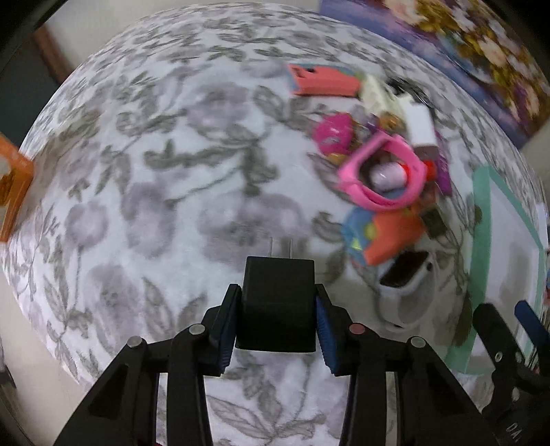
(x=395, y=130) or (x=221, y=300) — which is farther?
(x=395, y=130)

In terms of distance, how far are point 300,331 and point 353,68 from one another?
0.26m

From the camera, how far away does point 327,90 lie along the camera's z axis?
16.1cm

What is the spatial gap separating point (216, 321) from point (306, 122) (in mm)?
163

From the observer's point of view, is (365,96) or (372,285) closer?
(372,285)

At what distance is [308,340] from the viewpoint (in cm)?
9.6

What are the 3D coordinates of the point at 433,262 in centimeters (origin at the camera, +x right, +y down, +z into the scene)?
(10.6, 1.8, 11.0)

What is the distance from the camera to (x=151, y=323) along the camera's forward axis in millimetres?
124

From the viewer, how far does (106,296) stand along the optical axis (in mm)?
124

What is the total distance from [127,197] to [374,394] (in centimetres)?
19.3

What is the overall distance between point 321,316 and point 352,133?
0.384ft

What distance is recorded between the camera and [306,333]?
0.10 metres

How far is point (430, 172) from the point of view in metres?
0.14

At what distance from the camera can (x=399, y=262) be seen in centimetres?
13.5

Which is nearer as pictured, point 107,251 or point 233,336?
point 233,336

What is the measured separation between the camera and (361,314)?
133 millimetres

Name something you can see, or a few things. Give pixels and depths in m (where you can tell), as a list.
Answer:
- black plug adapter [278, 302]: 0.101 m
- dark screen [405, 274]: 0.117 m
- magenta toy [332, 132]: 0.127 m
- pink watch band [378, 171]
- white charger block [420, 124]: 0.129 m
- coral phone case [322, 81]: 0.153 m

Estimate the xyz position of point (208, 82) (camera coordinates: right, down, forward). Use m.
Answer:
(-0.066, -0.155, 0.165)
